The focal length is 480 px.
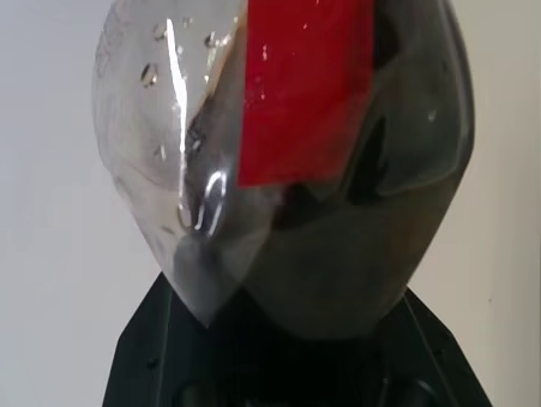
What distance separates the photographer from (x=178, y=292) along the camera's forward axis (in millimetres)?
68

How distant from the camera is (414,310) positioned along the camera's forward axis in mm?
78

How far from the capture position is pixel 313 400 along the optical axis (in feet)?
0.23

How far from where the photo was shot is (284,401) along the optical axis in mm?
70

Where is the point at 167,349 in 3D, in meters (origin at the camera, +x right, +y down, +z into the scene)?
(-0.014, 0.020, 0.065)

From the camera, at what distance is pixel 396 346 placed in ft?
0.23

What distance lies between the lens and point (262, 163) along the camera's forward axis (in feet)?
0.19

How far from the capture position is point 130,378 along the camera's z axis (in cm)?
6.2

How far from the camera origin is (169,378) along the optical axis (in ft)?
0.20

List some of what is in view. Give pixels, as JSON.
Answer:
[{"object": "red label", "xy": [308, 29]}]

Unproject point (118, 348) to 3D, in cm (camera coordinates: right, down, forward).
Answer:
(-2.2, 2.1, 6.7)
